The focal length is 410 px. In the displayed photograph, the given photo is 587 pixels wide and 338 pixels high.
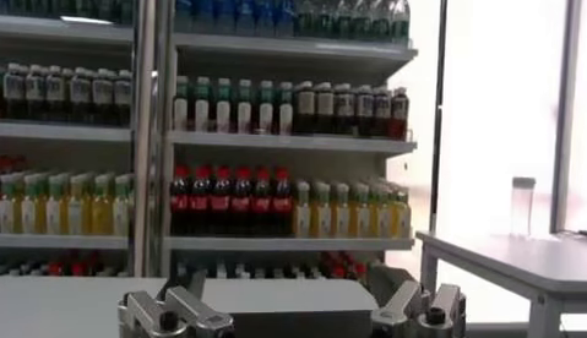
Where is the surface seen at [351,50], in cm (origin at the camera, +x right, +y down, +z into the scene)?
(20.2, -41.6, 146.4)

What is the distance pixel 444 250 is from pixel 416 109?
0.944 meters

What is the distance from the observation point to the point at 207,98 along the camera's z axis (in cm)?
139.7

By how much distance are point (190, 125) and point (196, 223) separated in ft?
1.113

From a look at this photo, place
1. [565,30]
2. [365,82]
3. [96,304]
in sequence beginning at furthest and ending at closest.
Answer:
[565,30] > [365,82] > [96,304]

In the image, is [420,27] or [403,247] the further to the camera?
[420,27]

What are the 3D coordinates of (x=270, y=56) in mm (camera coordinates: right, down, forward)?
(-88, -414, 1526)

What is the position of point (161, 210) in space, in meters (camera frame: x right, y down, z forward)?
(-0.449, 0.139, 1.353)

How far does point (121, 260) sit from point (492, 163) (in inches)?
71.48

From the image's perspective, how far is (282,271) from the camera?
1.550 meters

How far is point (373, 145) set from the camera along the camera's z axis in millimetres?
1449

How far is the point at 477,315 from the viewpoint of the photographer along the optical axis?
2134 millimetres

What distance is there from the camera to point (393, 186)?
151.7cm

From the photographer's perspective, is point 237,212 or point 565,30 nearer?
point 237,212

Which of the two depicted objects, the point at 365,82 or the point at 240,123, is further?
the point at 365,82

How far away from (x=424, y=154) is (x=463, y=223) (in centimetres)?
46.1

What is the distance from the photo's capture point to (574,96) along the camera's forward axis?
2198 mm

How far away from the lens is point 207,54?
1.499 m

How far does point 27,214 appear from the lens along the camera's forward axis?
4.168 feet

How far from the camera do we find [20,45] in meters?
1.450

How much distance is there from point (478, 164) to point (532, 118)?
1.252 ft

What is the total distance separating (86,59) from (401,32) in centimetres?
119.3

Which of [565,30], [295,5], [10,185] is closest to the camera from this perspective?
[10,185]
